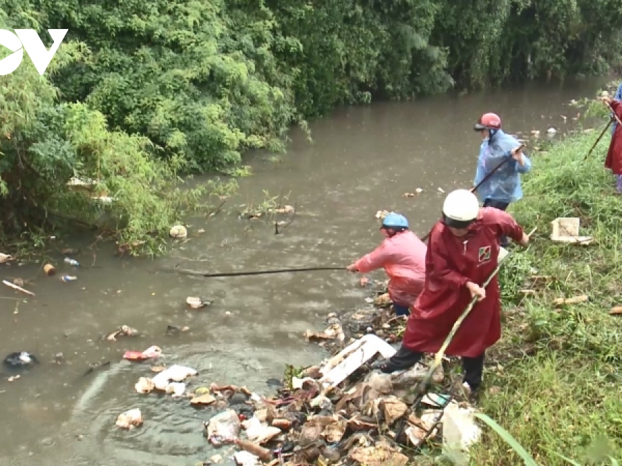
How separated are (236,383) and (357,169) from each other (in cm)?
636

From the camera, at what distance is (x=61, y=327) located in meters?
5.50

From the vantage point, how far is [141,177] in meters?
7.33

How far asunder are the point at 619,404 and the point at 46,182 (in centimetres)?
561

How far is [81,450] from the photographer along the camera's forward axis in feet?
13.3

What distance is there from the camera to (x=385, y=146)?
1243 centimetres

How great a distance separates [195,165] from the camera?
31.9ft

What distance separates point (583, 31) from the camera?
23.4 m

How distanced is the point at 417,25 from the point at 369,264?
13635mm

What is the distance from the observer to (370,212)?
8478 mm

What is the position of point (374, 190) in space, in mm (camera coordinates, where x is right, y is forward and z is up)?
(892, 9516, 604)

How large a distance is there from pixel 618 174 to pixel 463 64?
576 inches

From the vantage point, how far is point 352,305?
5.99 meters

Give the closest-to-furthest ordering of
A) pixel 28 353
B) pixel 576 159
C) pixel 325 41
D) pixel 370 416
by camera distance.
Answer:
pixel 370 416 < pixel 28 353 < pixel 576 159 < pixel 325 41

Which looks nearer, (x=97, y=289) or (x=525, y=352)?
(x=525, y=352)

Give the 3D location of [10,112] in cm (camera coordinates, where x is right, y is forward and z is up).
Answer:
(-276, 621, 110)

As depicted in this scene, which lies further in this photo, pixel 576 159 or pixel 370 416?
pixel 576 159

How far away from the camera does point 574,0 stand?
2107 cm

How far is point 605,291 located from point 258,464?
280 cm

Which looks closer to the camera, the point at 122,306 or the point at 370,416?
the point at 370,416

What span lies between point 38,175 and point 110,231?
3.12 ft

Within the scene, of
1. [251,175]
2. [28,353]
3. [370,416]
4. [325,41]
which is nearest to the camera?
[370,416]

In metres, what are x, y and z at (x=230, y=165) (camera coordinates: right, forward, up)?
(-1.22, 10.21, 1.02)
